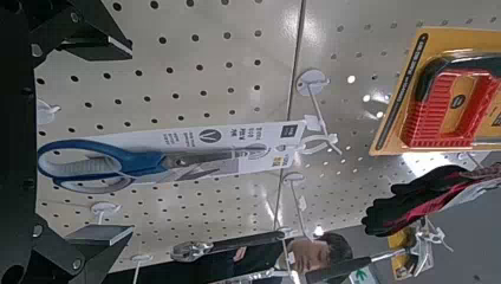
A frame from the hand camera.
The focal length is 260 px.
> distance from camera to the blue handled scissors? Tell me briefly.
Estimated at 19.7 cm.
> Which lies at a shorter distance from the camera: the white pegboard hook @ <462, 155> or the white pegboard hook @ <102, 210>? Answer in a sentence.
That would be the white pegboard hook @ <102, 210>.
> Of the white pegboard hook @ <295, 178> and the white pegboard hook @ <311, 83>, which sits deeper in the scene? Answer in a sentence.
The white pegboard hook @ <295, 178> lies farther out.
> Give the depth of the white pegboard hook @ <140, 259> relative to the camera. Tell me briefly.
Close to 48.9 cm.
